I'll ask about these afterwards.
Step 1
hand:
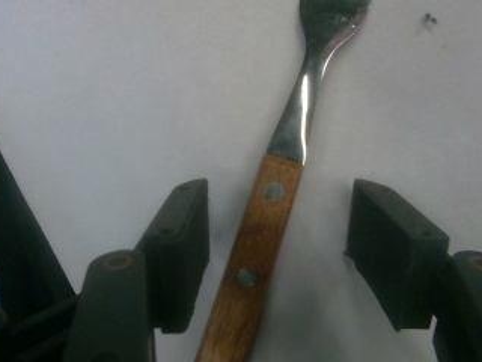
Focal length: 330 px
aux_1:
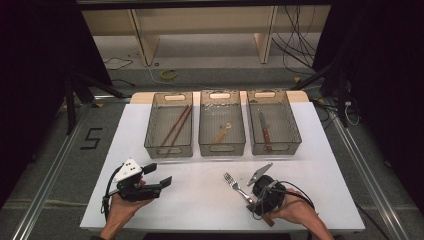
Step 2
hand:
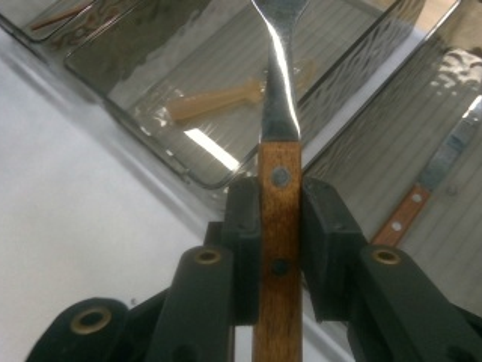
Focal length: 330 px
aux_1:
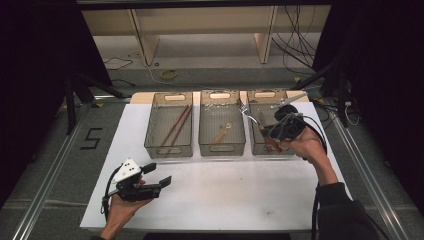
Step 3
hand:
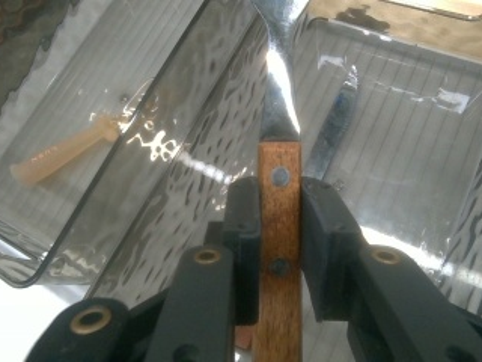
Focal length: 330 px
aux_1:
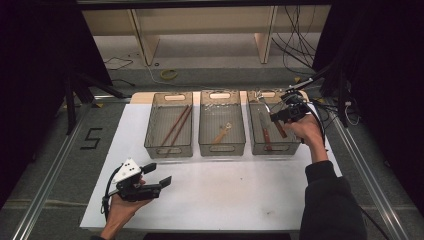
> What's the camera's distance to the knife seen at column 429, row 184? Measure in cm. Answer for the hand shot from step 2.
24.0cm
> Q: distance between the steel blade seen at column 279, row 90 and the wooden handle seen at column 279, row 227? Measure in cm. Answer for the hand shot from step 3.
3.6cm
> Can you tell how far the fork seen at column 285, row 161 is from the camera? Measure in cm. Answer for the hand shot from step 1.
10.2cm
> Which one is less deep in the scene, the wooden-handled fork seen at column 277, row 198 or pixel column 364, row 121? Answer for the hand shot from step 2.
the wooden-handled fork seen at column 277, row 198
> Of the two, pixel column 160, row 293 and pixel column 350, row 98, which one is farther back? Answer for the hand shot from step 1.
pixel column 350, row 98
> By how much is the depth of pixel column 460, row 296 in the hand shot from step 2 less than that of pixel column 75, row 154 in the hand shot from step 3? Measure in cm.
4.1cm
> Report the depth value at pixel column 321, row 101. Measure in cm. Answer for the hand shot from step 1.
11.5cm
